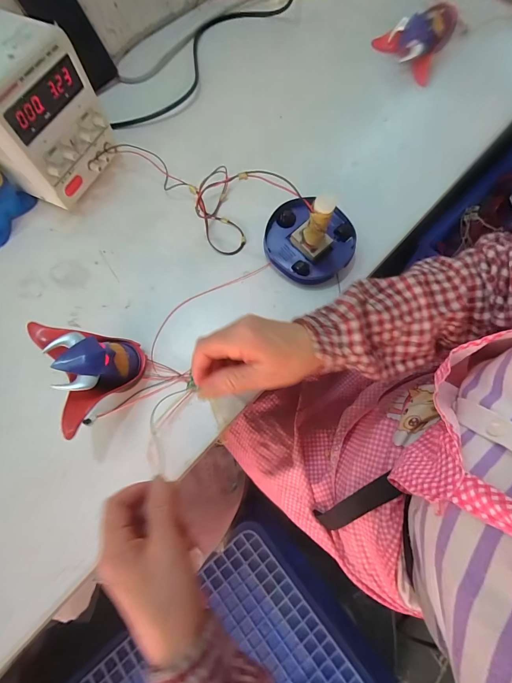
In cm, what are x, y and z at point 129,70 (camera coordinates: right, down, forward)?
(-21.1, -45.2, 52.6)

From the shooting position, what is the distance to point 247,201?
17.29 inches

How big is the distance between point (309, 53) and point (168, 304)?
0.582 m

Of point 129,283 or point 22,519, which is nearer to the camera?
point 22,519

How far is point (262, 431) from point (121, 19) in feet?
2.353

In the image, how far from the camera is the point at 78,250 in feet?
1.382

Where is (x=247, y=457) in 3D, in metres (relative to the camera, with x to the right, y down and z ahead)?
(-0.014, 0.188, 0.510)

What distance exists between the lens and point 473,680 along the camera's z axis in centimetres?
15.3

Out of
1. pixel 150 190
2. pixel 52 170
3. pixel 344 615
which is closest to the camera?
pixel 52 170

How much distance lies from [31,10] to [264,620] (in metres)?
1.023

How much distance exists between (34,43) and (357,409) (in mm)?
582

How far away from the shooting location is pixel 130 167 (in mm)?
468

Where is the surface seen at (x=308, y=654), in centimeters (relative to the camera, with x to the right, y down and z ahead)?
(9.3, 55.2, 55.5)

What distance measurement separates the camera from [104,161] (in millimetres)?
438

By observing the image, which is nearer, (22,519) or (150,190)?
(22,519)

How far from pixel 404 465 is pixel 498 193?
739mm

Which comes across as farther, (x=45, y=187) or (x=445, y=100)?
(x=445, y=100)

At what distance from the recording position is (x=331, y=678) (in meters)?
0.539

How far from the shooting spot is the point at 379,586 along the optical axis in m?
0.381

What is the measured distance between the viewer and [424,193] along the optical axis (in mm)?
722

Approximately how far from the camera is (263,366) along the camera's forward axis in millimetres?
266

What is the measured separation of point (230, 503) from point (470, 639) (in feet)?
1.753

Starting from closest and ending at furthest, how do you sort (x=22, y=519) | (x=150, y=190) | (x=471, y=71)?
(x=22, y=519) < (x=150, y=190) < (x=471, y=71)
